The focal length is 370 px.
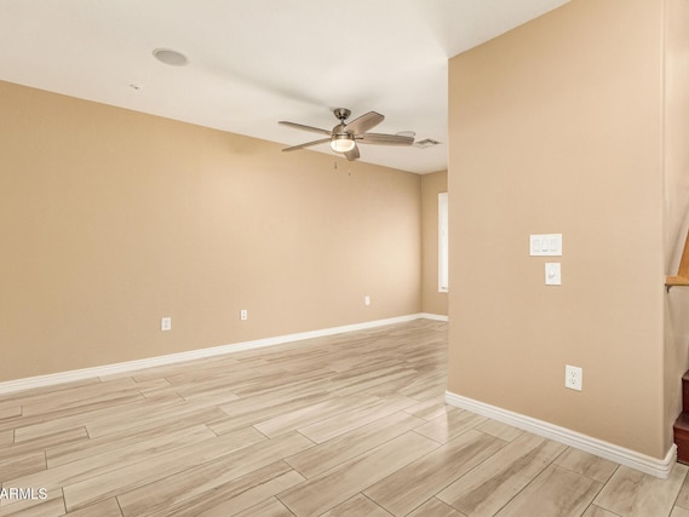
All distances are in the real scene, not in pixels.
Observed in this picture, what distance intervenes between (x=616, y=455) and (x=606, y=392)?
0.32 meters

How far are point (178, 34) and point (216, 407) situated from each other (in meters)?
2.61

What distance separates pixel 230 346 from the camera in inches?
173

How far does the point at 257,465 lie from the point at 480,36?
9.63 ft

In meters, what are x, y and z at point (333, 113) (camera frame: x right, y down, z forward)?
(-0.11, -1.50, 3.82)

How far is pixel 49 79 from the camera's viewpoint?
3.10 meters

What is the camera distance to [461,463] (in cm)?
196

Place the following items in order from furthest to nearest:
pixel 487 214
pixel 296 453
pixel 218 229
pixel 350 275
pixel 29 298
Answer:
pixel 350 275, pixel 218 229, pixel 29 298, pixel 487 214, pixel 296 453

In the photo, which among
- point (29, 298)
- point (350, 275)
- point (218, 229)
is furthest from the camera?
point (350, 275)

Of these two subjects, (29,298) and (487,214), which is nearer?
(487,214)

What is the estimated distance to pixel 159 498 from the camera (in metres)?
1.70

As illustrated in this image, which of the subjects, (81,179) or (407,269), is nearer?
(81,179)

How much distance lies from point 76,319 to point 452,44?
154 inches

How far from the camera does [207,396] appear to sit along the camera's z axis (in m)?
2.98

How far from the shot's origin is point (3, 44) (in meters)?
2.60

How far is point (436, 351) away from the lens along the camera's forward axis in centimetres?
430

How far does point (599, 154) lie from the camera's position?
1.99m

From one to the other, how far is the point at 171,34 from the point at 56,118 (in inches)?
66.9

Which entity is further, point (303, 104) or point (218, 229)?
point (218, 229)

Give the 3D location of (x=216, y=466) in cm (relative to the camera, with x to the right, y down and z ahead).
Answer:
(-68, 110, 196)

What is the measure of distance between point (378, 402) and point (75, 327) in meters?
2.85

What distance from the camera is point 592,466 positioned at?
6.22 ft

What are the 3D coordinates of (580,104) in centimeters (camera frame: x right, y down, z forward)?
(132, -86, 206)
